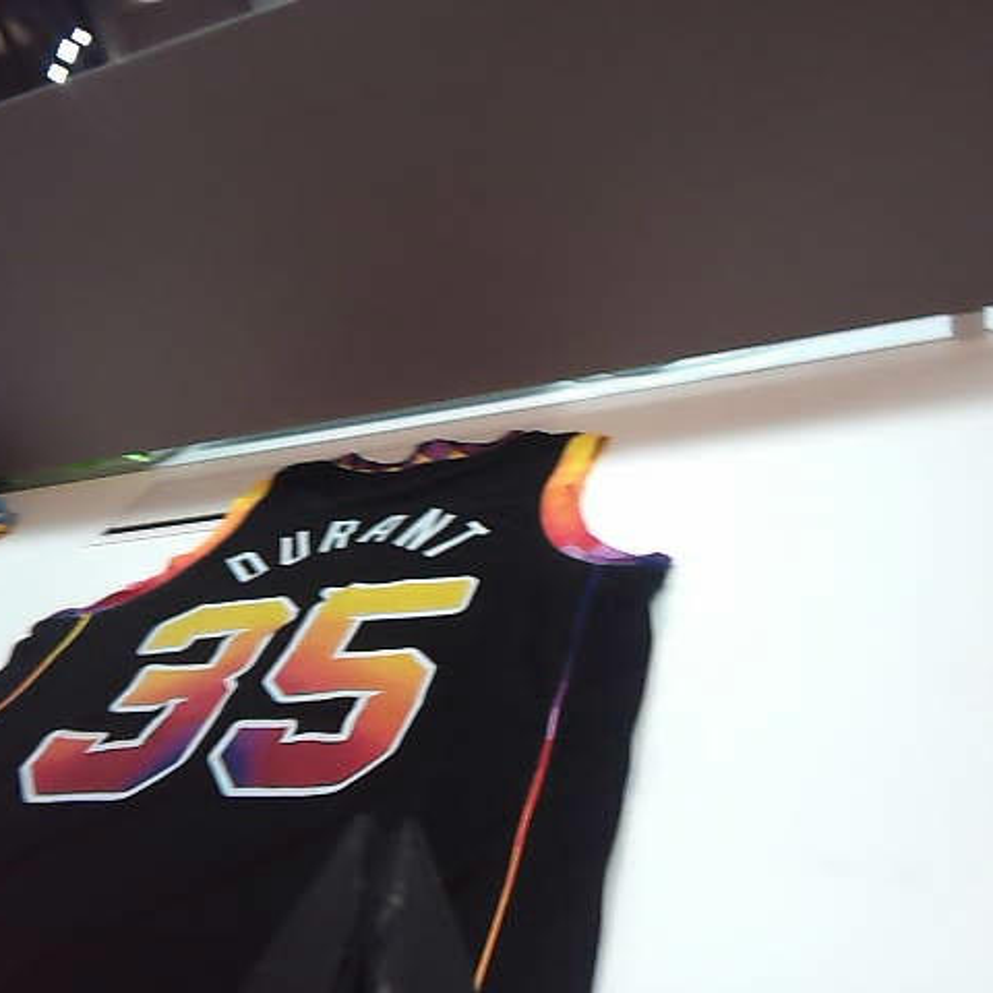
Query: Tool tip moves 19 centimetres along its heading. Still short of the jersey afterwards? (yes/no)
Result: yes
